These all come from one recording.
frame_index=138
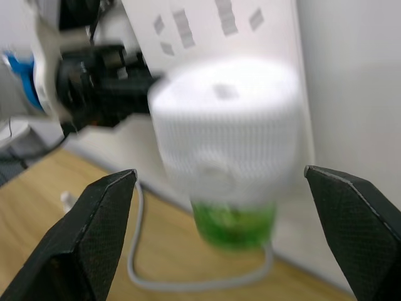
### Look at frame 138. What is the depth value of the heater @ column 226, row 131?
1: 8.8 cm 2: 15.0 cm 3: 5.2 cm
1

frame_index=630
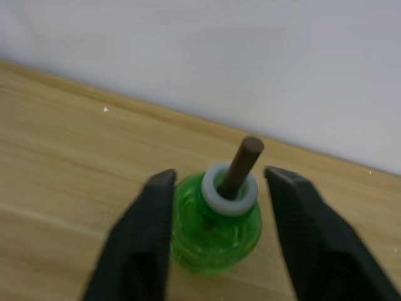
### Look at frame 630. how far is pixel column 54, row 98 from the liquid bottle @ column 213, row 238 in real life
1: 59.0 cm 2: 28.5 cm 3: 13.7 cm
3

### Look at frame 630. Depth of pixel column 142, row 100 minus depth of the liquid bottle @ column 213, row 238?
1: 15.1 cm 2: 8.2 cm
2

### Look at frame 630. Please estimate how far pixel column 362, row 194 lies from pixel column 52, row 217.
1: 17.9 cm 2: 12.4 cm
1

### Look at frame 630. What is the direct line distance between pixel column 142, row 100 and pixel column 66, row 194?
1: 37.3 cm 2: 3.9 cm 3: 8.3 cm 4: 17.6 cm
3

